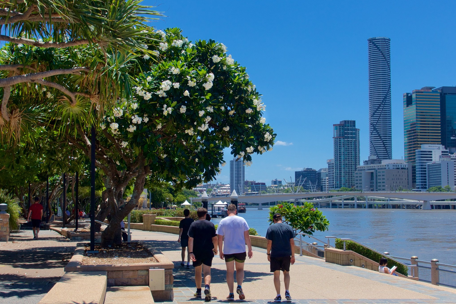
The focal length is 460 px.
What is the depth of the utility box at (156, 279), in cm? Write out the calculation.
Opposite edges: (156, 268), (156, 290)
Physical size ~ 38.5 cm
Size in the image = 290 - 268 = 22 px
Depth = focal length * physical size / size in the image = 460 * 38.5 / 22 = 805.0 cm
